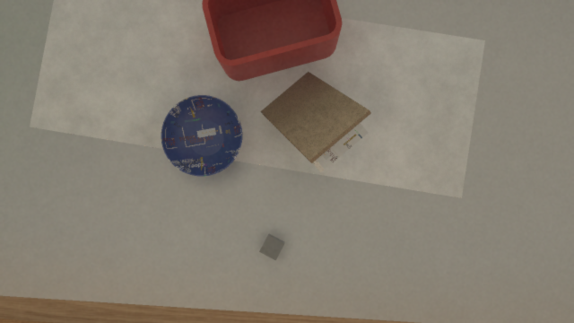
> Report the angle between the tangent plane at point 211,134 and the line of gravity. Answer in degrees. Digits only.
90
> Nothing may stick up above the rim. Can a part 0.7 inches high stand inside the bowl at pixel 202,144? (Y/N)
Y
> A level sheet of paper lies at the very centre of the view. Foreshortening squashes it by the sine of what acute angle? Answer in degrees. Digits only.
87
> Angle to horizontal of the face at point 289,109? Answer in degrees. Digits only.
56
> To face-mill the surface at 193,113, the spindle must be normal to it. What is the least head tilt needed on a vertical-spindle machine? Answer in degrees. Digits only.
38
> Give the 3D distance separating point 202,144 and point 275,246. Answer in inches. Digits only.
7.5
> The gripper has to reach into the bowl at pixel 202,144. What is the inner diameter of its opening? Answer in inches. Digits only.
4.5
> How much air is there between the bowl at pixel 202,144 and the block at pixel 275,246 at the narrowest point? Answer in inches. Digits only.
4.5
